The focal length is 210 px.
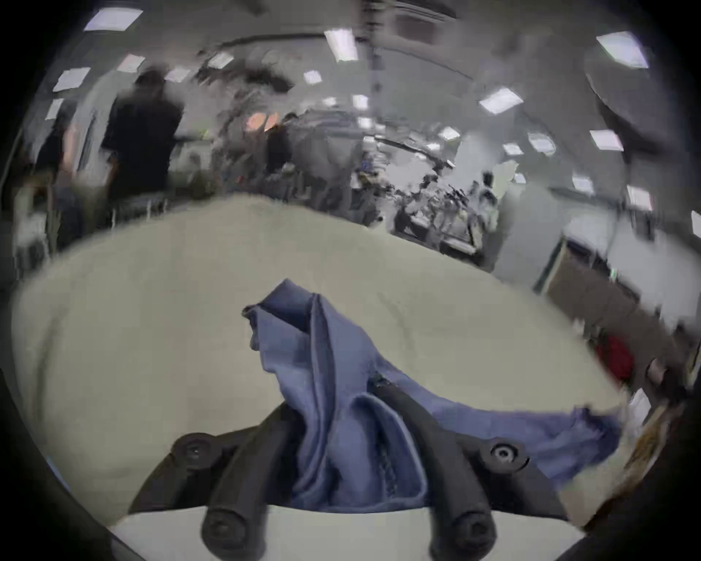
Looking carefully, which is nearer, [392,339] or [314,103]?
[392,339]

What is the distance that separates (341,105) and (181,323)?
8184mm

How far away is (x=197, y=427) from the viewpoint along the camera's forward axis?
0.124 m

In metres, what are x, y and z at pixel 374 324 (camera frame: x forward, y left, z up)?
(0.337, -0.039, -0.072)

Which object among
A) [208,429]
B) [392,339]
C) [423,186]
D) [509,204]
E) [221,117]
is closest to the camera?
[208,429]

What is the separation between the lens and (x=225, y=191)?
45.86 inches

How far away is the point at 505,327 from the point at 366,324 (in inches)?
16.41

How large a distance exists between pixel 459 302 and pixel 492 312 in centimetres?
13.0

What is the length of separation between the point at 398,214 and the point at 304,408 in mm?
3865

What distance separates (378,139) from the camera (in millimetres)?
6256

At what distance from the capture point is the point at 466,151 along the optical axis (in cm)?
441.1

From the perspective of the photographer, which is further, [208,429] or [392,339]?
[392,339]

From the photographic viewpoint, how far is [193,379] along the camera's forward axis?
163mm

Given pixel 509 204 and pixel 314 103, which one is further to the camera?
pixel 314 103

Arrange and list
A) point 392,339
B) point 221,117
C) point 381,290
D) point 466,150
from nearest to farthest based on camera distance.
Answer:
point 392,339 < point 381,290 < point 221,117 < point 466,150

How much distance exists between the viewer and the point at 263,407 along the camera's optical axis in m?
0.170

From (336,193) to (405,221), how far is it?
2632 millimetres

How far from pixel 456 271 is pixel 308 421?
84.1cm

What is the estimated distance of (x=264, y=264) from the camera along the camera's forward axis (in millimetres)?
415

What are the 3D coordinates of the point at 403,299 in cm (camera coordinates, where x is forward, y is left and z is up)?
(44.1, -11.4, -3.9)

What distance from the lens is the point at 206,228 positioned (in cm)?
49.3

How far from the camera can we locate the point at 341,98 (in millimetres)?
5348

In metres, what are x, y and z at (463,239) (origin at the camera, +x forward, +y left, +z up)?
(3.110, -1.874, 0.698)
